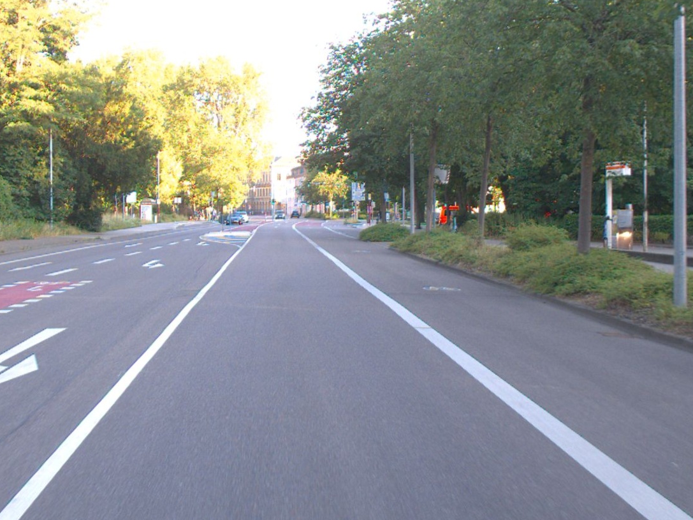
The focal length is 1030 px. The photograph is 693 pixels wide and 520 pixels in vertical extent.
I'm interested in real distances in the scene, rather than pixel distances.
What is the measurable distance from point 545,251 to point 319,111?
39.9 meters

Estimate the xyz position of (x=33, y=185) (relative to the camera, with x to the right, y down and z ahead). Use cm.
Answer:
(-1962, -441, 6359)

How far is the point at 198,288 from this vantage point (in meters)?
19.7

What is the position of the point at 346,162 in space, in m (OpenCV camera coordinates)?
(-0.02, -5.21, 57.62)

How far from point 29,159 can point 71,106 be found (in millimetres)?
4908

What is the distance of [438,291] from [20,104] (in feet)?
159

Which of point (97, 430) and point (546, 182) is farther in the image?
point (546, 182)

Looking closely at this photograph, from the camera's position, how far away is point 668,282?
52.6ft

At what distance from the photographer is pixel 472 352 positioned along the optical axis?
1128 centimetres

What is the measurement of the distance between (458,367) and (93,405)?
3.73m

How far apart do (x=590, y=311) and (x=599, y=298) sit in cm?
64

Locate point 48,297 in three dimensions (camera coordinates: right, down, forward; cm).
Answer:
(-533, 64, 1822)

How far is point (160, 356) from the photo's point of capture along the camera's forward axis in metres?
10.5

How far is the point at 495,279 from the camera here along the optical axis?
23816 millimetres

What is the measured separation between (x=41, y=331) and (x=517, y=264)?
12263 millimetres

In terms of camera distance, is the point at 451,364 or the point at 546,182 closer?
the point at 451,364

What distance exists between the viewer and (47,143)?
65578 millimetres

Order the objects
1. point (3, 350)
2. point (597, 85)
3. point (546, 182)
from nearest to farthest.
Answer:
point (3, 350), point (597, 85), point (546, 182)

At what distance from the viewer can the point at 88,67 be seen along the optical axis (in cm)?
6117

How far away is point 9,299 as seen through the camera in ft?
58.9

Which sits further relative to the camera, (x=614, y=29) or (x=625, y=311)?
(x=614, y=29)

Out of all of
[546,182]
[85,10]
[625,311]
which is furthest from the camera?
[85,10]

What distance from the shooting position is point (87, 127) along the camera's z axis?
71035 mm
